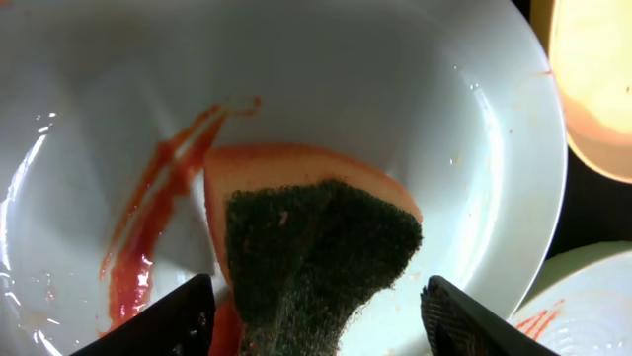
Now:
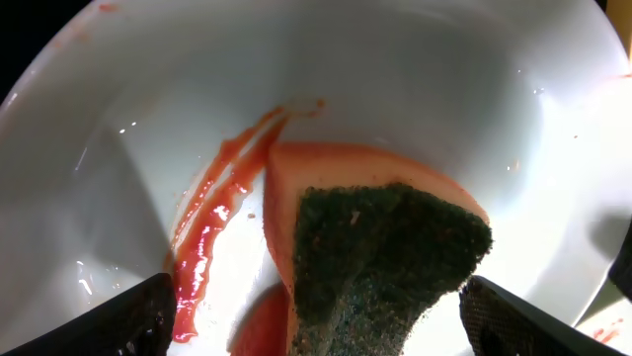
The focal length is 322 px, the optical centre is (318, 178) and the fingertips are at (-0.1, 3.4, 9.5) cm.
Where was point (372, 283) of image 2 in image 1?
[310, 279]
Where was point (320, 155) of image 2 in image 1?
[253, 157]
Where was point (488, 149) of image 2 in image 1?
[429, 145]
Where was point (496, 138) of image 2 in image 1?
[436, 134]
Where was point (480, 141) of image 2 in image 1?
[420, 137]
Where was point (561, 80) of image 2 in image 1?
[492, 77]
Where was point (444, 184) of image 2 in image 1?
[381, 180]
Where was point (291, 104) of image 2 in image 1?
[227, 102]
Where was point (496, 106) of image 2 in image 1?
[433, 102]
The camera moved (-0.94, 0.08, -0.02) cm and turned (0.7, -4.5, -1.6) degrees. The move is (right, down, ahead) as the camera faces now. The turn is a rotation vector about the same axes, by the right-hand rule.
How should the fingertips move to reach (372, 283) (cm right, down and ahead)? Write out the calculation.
Match in image 1: (310, 279)
Lens distortion: small
Corrected for the turn = (310, 279) rotated by (-0.7, 4.5, 1.6) degrees = (332, 284)
Disparity in x = 332 - 372 = -40 px
Pixels from centre = 332 - 318 = 14 px
Depth = (focal length * move right - pixels from centre * move ahead) / disparity = (322 * (-0.94) - 14 * (-0.02)) / (-40) = (-302.68 - (-0.28)) / (-40) = -302.4 / (-40) = 7.6 cm
Right of the camera = (x - centre x) * depth / focal length = (372 - 318) * 7.6 / 322 = 1.3 cm
Down from the camera = (y - centre y) * depth / focal length = (283 - 178) * 7.6 / 322 = 2.5 cm
From the fingertips = (right, down, depth) - fingertips = (1.3, 2.5, 7.6) - (-0.1, 3.4, 9.5) = (1.4, -0.9, -1.9) cm
Would the fingertips close on that exact spot? maybe
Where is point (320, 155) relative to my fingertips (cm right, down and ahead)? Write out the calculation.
Match in image 1: (253, 157)
Lens distortion: small
Corrected for the turn = (253, 157) rotated by (-0.7, 4.5, 1.6) degrees = (280, 160)
Disparity in x = 280 - 320 = -40 px
Pixels from centre = 280 - 318 = -38 px
Depth = (focal length * move right - pixels from centre * move ahead) / disparity = (322 * (-0.94) - (-38) * (-0.02)) / (-40) = (-302.68 - 0.76) / (-40) = -303.44 / (-40) = 7.6 cm
Right of the camera = (x - centre x) * depth / focal length = (320 - 318) * 7.6 / 322 = 0.0 cm
Down from the camera = (y - centre y) * depth / focal length = (155 - 178) * 7.6 / 322 = -0.5 cm
From the fingertips = (right, down, depth) - fingertips = (0.0, -0.5, 7.6) - (-0.1, 3.4, 9.5) = (0.1, -3.9, -1.9) cm
Would the fingertips close on that exact spot? no
